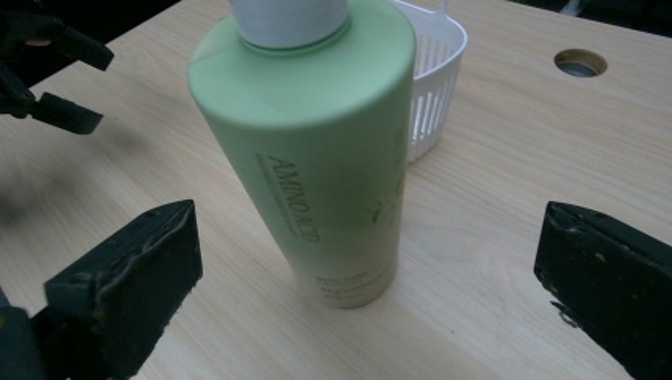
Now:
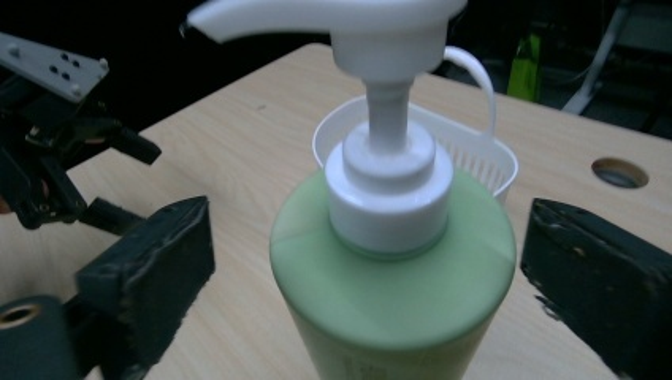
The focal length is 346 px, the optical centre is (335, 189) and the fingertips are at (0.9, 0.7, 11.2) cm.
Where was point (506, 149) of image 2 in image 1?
[457, 25]
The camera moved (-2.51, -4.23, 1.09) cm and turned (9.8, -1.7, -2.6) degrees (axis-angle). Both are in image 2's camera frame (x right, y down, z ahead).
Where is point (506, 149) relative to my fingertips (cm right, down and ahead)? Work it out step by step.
Match in image 1: (457, 25)
Lens distortion: small
With the camera's turn undone = (457, 25) rotated by (-9.8, 1.7, 2.6) degrees = (466, 97)
Parallax in y = 97 − 149 = -52 px
Pixels from centre = 97 − 189 = -92 px
Depth = (focal length × move down − pixels from centre × move ahead) ÷ parallax = (346 × (-4.23) − (-92) × 1.09) ÷ (-52) = (-1463.58 − (-100.28)) ÷ (-52) = -1363.3 ÷ (-52) = 26.2 cm
Right of the camera = (x − centre x) × depth ÷ focal length = (506 − 335) × 26.2 ÷ 346 = 12.9 cm
Down from the camera = (y − centre y) × depth ÷ focal length = (149 − 189) × 26.2 ÷ 346 = -3.0 cm
From the fingertips = (right, down, depth) − fingertips = (12.9, -3.0, 26.2) − (0.9, 0.7, 11.2) = (12.0, -3.7, 15.0) cm
Between the fingers? no
